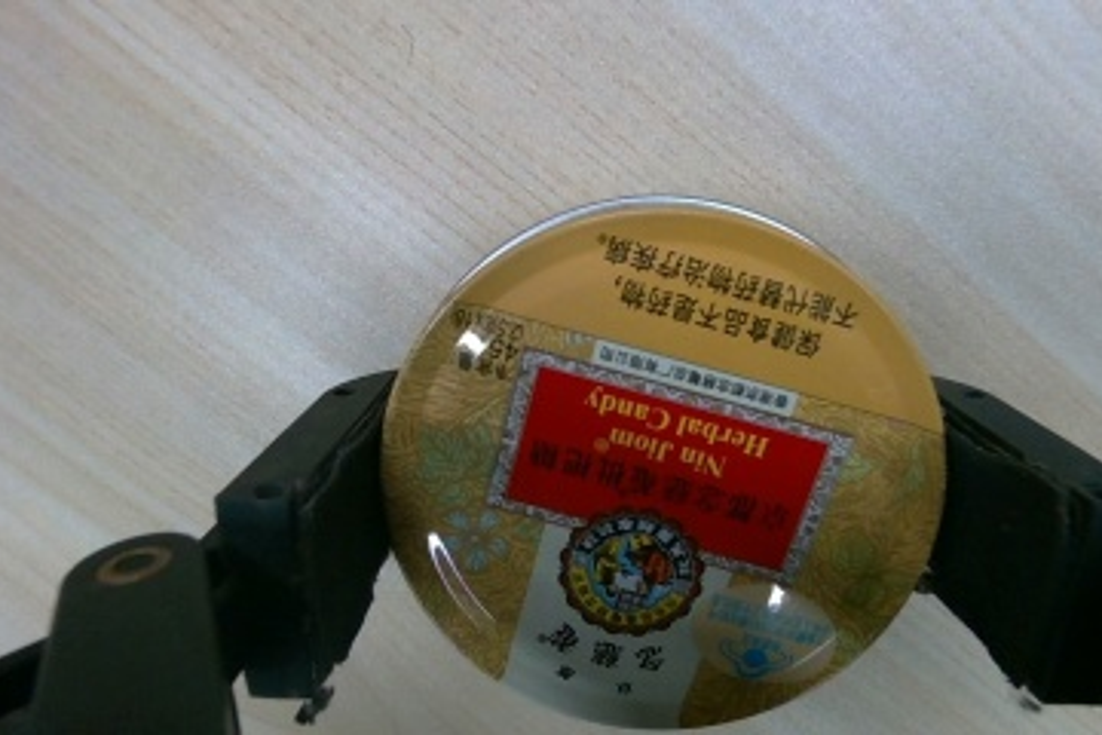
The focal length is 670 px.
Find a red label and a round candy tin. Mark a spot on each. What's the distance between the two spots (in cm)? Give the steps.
Red label: at (622, 448), depth ≈ 6.9 cm
Round candy tin: at (665, 433), depth ≈ 6.9 cm
Offset in the image plane ≈ 0.5 cm
Depth offset = 6.9 - 6.9 = 0.0 cm
Distance = √(offset in the image plane² + depth offset²) = √(0.5² + 0.0²) = 0.5 cm
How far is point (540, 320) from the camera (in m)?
0.067
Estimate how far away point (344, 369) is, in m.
0.106
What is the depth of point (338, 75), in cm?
9.6
